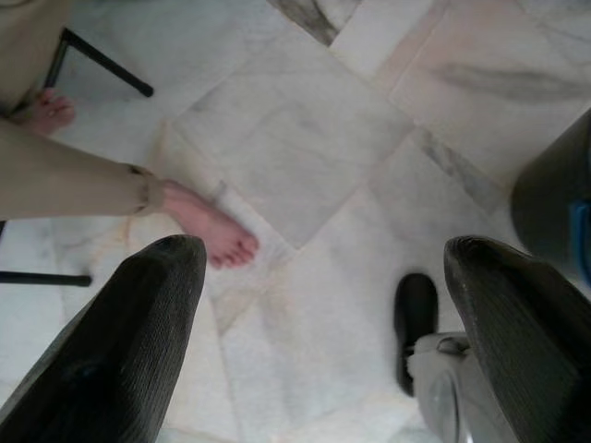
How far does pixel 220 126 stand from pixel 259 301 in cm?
34.0

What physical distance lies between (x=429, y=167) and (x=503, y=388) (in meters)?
0.60

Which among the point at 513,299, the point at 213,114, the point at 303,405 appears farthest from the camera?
the point at 213,114

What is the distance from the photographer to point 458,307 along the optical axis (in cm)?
9.6

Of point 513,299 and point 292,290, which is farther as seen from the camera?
point 292,290

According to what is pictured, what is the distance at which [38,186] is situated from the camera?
386mm

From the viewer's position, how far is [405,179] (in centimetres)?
63.4

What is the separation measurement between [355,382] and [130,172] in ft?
1.57

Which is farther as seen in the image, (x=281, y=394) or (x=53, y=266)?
(x=53, y=266)

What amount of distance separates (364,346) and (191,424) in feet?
1.08

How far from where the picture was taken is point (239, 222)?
66.7 centimetres

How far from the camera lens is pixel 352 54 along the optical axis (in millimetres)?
680

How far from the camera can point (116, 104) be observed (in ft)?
2.59

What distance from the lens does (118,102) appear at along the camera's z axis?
790 millimetres

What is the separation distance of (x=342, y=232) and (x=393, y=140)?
0.19 metres

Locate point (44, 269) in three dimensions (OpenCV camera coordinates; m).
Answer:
(-0.513, 0.098, 0.723)

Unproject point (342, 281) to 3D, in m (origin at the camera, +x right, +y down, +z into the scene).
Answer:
(0.071, 0.102, 0.625)

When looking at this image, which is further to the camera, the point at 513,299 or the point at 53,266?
the point at 53,266

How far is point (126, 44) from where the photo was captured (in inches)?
32.76

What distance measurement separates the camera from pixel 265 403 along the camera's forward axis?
2.017ft

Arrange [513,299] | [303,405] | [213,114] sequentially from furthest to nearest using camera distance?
[213,114] → [303,405] → [513,299]

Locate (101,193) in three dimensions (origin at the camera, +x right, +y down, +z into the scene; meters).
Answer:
(-0.251, -0.035, 0.456)

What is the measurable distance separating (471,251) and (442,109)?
62.9 centimetres
